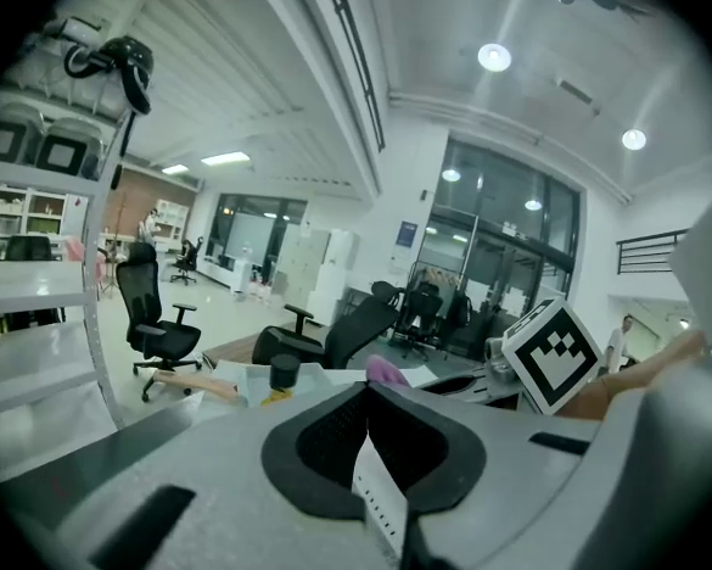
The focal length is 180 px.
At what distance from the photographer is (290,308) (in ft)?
4.408

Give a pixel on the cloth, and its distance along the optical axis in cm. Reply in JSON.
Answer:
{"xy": [387, 372], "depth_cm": 18.8}

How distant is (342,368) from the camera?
1077mm

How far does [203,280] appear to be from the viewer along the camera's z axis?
397.3 cm

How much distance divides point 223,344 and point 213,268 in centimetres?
336.2

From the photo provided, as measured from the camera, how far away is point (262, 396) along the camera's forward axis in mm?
342

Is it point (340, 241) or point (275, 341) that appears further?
point (340, 241)

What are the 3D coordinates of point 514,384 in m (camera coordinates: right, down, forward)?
(0.128, 0.080, 0.109)

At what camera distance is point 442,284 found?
10.216ft

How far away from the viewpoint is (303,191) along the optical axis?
149.41 inches

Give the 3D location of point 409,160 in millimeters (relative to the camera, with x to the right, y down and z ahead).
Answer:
(1033, -2469, 3169)

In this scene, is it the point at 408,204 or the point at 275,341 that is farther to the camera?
the point at 408,204

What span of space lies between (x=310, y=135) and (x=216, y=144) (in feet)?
5.623

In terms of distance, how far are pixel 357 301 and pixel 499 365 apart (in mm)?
3240

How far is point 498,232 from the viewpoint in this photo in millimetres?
2985

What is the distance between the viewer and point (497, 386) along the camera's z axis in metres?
0.123

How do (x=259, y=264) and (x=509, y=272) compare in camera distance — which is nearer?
(x=509, y=272)

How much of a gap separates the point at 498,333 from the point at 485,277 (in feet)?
3.770
